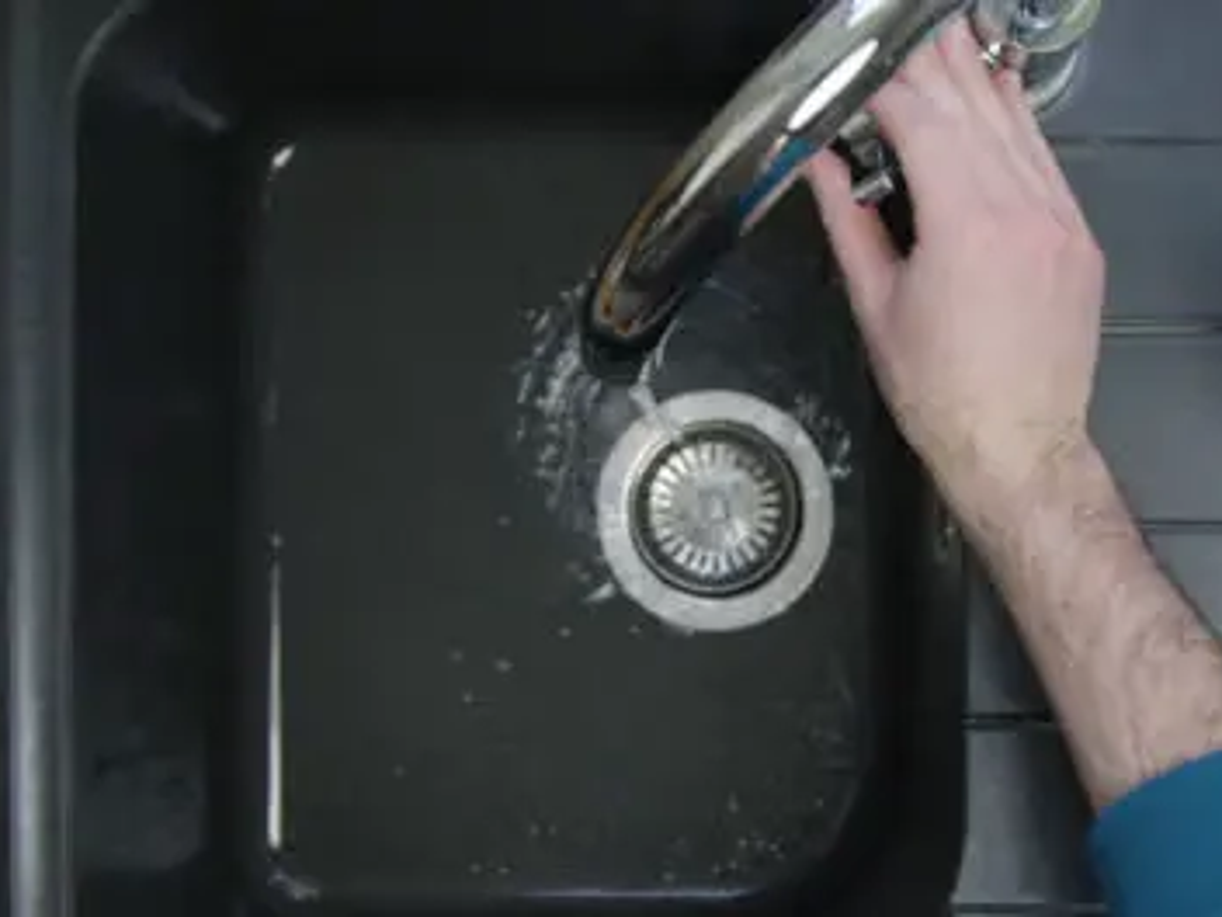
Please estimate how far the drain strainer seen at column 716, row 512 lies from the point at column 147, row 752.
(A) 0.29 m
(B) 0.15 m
A
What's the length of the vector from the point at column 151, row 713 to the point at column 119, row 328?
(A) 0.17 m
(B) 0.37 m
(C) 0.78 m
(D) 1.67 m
A
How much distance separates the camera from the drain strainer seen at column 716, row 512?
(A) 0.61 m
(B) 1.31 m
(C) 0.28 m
B
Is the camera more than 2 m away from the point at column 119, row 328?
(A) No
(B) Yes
A
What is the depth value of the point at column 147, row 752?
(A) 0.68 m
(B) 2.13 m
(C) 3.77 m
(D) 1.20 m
D
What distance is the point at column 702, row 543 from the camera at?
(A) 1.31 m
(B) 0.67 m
A
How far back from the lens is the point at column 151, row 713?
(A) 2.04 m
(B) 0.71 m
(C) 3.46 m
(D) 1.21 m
D
